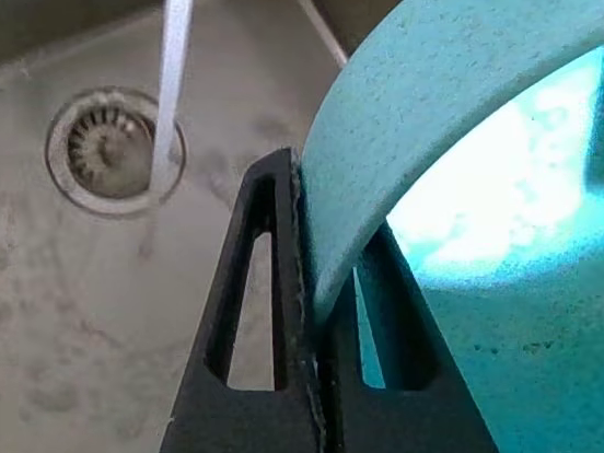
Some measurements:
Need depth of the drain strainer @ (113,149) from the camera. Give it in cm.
It's about 59.5 cm away.
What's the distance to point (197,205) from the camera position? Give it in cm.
Looks like 60.3 cm.
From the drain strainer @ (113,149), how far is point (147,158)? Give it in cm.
Looks like 3.0 cm.
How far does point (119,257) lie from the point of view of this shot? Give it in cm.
57.1 cm, roughly.
